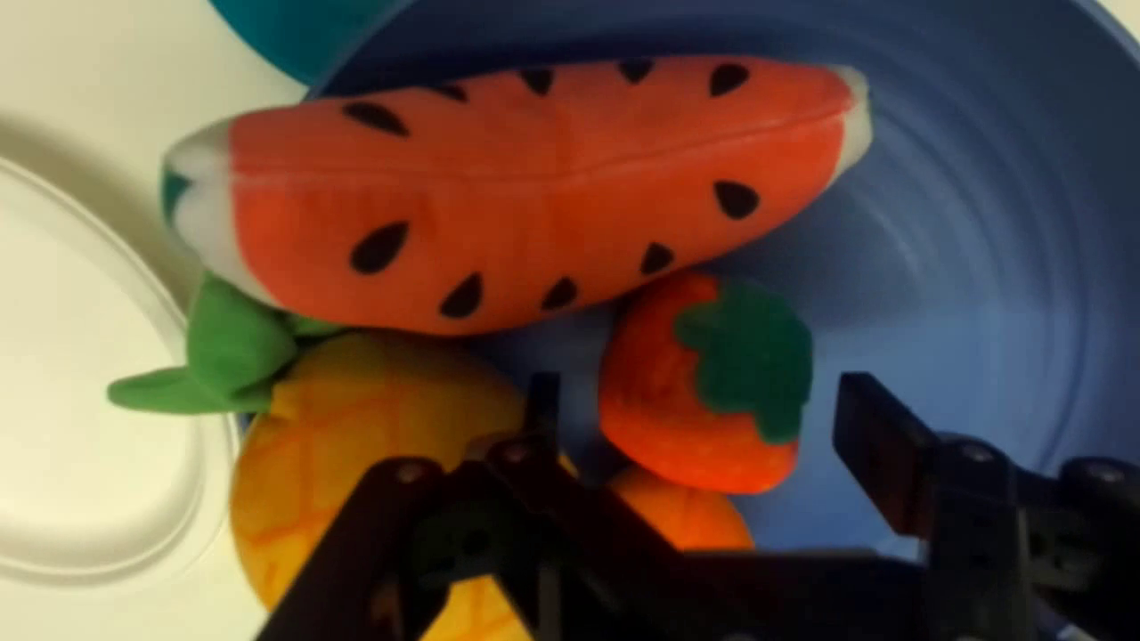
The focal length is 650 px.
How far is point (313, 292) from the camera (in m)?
0.121
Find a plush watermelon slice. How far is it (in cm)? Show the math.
Position in the image: (552, 196)
Endpoints: (192, 248), (869, 143)
Apparent size = √((869 − 192)² + (248 − 143)²) = 685 px
Actual size ≈ 13.9 cm
Depth = focal length × actual size / apparent size = 650 × 13.9 / 685 = 13.2 cm
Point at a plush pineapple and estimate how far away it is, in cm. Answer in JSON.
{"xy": [356, 445], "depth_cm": 14.3}
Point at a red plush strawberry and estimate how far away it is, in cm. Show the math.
Position in the image: (659, 401)
Endpoints: (601, 362), (806, 402)
Apparent size = √((806 − 601)² + (402 − 362)²) = 209 px
Actual size ≈ 5.3 cm
Depth = focal length × actual size / apparent size = 650 × 5.3 / 209 = 16.5 cm
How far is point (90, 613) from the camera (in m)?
0.287
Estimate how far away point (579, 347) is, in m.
0.202
